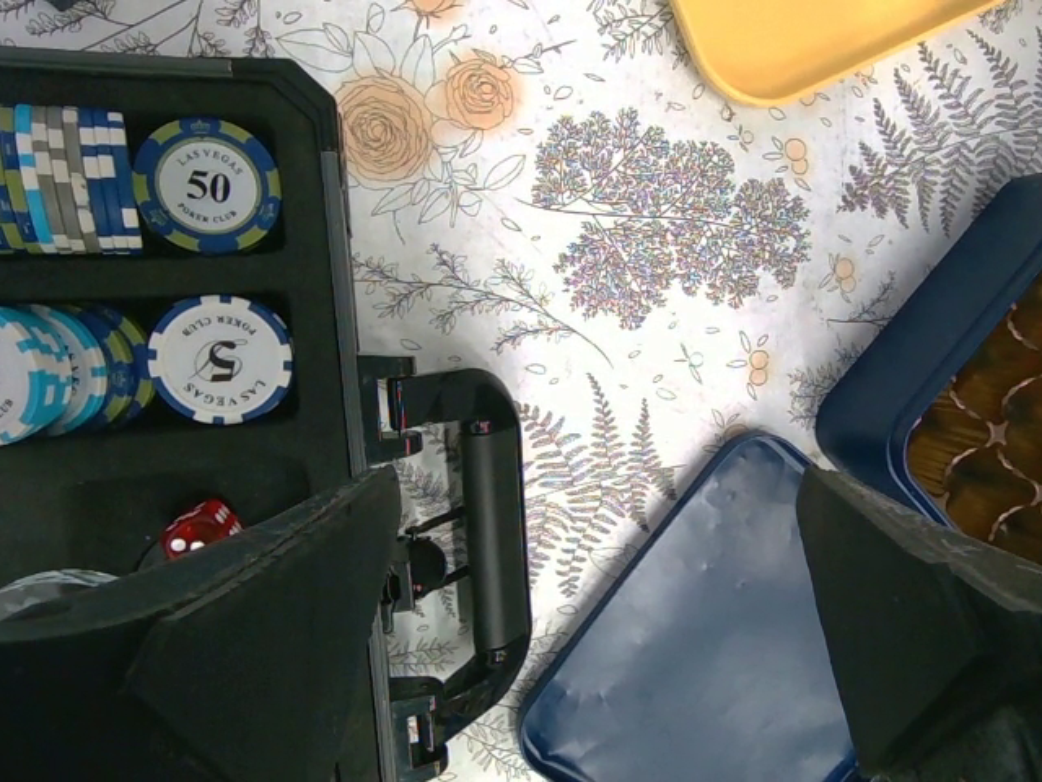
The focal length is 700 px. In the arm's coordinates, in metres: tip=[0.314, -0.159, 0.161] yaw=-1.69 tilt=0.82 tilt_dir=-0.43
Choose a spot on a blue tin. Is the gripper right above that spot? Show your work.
Blue tin: at (1033, 219)
Spot straight below the gripper: (501, 414)
Gap right in the image ≈ 0.238 m
Gap up in the image ≈ 0.084 m
Image right, in the arm's axes = (cos(yaw), sin(yaw)) = (cos(-1.69), sin(-1.69)) = (-0.119, -0.993)
Image up, in the arm's axes = (-sin(yaw), cos(yaw)) = (0.993, -0.119)
Move = gap right * image right + gap up * image up = 0.238 * (-0.119, -0.993) + 0.084 * (0.993, -0.119) = (0.055, -0.246) m
New position = tip + move = (0.314, -0.159) + (0.055, -0.246) = (0.369, -0.405) m
Distance to move = sqrt(0.055^2 + (-0.246)^2) = 0.252 m
Lined up (within 0.02 m)? 0.252 >= 0.02, so no
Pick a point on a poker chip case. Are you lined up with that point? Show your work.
Poker chip case: at (46, 504)
Spot straight below the gripper: (501, 414)
Gap right in the image ≈ -0.139 m
Gap up in the image ≈ -0.019 m
Image right, in the arm's axes = (cos(yaw), sin(yaw)) = (cos(-1.69), sin(-1.69)) = (-0.119, -0.993)
Image up, in the arm's axes = (-sin(yaw), cos(yaw)) = (0.993, -0.119)
Move = gap right * image right + gap up * image up = -0.139 * (-0.119, -0.993) + (-0.019) * (0.993, -0.119) = (-0.002, 0.140) m
New position = tip + move = (0.314, -0.159) + (-0.002, 0.140) = (0.312, -0.019) m
Distance to move = sqrt((-0.002)^2 + 0.140^2) = 0.140 m
Lined up (within 0.02 m)? 0.140 >= 0.02, so no
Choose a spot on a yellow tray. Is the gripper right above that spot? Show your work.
Yellow tray: at (779, 48)
Spot straight below the gripper: (501, 414)
Gap right in the image ≈ 0.124 m
Gap up in the image ≈ 0.155 m
Image right, in the arm's axes = (cos(yaw), sin(yaw)) = (cos(-1.69), sin(-1.69)) = (-0.119, -0.993)
Image up, in the arm's axes = (-sin(yaw), cos(yaw)) = (0.993, -0.119)
Move = gap right * image right + gap up * image up = 0.124 * (-0.119, -0.993) + 0.155 * (0.993, -0.119) = (0.139, -0.142) m
New position = tip + move = (0.314, -0.159) + (0.139, -0.142) = (0.453, -0.301) m
Distance to move = sqrt(0.139^2 + (-0.142)^2) = 0.199 m
Lined up (within 0.02 m)? 0.199 >= 0.02, so no
